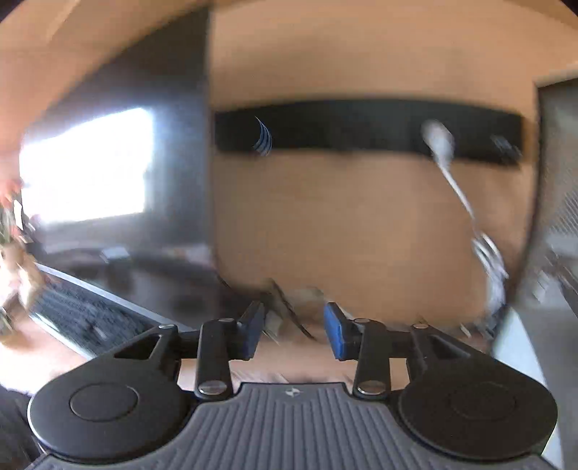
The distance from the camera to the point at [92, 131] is 28.1 centimeters.
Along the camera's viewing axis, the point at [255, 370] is 37.9 centimeters out.
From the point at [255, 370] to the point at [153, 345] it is 33.6 centimeters.
